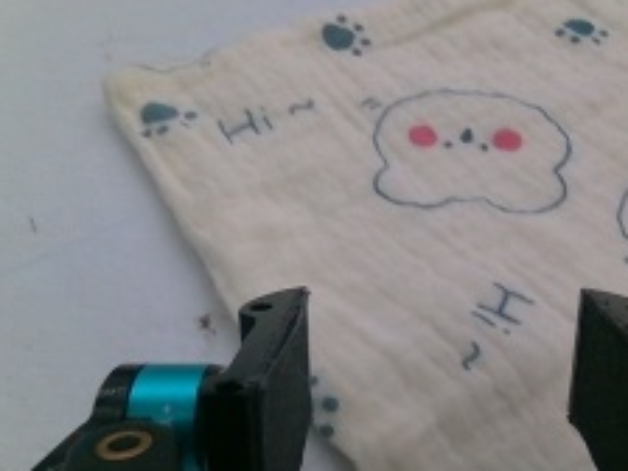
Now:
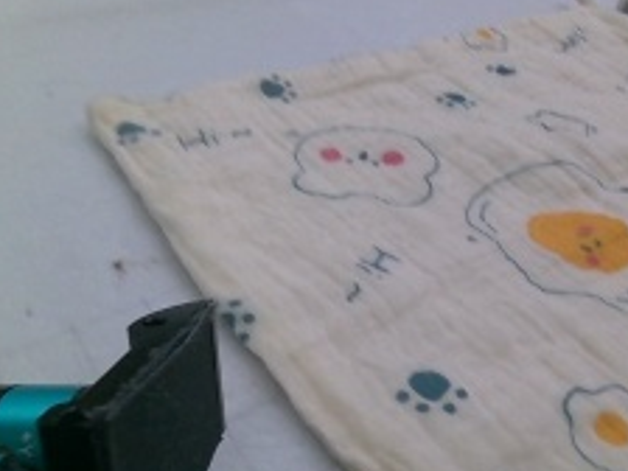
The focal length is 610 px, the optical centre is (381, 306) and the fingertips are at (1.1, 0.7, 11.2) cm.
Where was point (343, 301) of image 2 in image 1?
[457, 369]
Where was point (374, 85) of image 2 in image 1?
[471, 17]
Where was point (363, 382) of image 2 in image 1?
out of view
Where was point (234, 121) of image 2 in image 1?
[291, 92]
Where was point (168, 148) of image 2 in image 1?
[206, 140]
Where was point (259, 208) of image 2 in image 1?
[330, 228]
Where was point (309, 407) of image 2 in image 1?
out of view
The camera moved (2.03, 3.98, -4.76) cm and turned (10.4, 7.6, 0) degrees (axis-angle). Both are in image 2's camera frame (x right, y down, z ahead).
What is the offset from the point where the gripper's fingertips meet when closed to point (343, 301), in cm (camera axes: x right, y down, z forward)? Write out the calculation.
Match in image 1: (457, 369)
Lens distortion: small
With the camera's turn undone = (457, 369) rotated by (-10.4, -7.6, 0) degrees = (377, 484)
Parallax in y = 484 - 301 = 183 px
Pixels from centre = 484 - 306 = 178 px
Depth = (focal length * move down - pixels from centre * move ahead) / parallax = (610 * 3.98 - 178 * (-4.76)) / 183 = (2427.8 - (-847.28)) / 183 = 3275.08 / 183 = 17.9 cm
Right of the camera = (x - centre x) * depth / focal length = (343 - 381) * 17.9 / 610 = -1.1 cm
Down from the camera = (y - centre y) * depth / focal length = (301 - 306) * 17.9 / 610 = -0.1 cm
From the fingertips = (right, down, depth) - fingertips = (-1.1, -0.1, 17.9) - (1.1, 0.7, 11.2) = (-2.2, -0.8, 6.7) cm
Between the fingers? no
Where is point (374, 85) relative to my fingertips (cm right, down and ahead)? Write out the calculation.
Match in image 1: (471, 17)
Lens distortion: small
With the camera's turn undone = (471, 17) rotated by (-10.4, -7.6, 0) degrees = (386, 145)
Parallax in y = 145 - 85 = 60 px
Pixels from centre = 145 - 306 = -161 px
Depth = (focal length * move down - pixels from centre * move ahead) / parallax = (610 * 3.98 - (-161) * (-4.76)) / 60 = (2427.8 - 766.36) / 60 = 1661.44 / 60 = 27.7 cm
Right of the camera = (x - centre x) * depth / focal length = (374 - 381) * 27.7 / 610 = -0.3 cm
Down from the camera = (y - centre y) * depth / focal length = (85 - 306) * 27.7 / 610 = -10.0 cm
From the fingertips = (right, down, depth) - fingertips = (-0.3, -10.0, 27.7) - (1.1, 0.7, 11.2) = (-1.4, -10.7, 16.5) cm
Between the fingers? no
